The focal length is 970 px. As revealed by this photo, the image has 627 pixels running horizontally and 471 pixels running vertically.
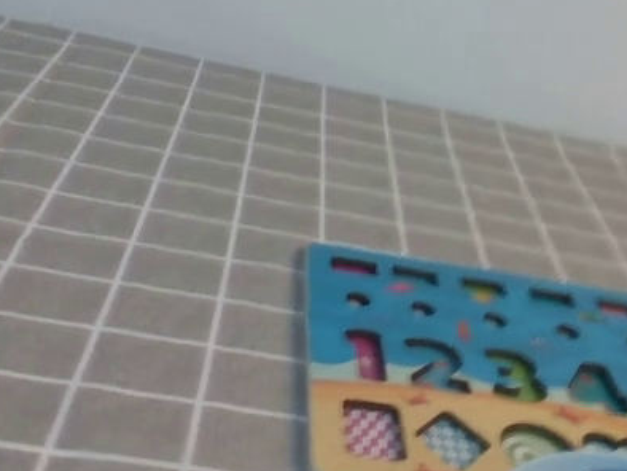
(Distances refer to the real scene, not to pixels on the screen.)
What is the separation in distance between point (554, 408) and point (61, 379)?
0.214m

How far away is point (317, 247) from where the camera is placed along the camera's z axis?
1.751ft

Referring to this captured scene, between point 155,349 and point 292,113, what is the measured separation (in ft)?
1.069

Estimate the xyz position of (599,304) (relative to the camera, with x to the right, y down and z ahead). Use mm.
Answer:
(160, 39, 536)

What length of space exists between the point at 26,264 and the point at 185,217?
9.9 cm

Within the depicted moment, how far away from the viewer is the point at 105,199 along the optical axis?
54.5cm

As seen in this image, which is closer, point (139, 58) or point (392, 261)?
point (392, 261)

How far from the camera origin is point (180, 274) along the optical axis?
0.489 meters

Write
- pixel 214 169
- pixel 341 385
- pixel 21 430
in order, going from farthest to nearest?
pixel 214 169
pixel 341 385
pixel 21 430

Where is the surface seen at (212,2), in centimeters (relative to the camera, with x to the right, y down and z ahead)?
(-7.8, -18.1, 75.3)

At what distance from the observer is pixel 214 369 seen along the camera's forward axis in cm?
42.4

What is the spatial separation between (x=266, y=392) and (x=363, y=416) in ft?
0.139

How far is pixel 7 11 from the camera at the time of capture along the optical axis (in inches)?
30.12

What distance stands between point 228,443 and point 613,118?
0.514m

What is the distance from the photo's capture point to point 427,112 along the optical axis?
2.576 ft

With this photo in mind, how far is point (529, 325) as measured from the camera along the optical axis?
501 mm

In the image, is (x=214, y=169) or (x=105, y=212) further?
(x=214, y=169)

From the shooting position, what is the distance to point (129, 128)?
2.104 feet

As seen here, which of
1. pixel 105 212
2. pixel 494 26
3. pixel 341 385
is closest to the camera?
pixel 341 385

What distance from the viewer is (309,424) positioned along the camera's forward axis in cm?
39.8

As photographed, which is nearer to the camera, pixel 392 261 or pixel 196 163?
pixel 392 261

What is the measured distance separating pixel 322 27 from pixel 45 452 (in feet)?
1.551

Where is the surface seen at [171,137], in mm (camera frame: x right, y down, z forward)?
(-93, -64, 640)
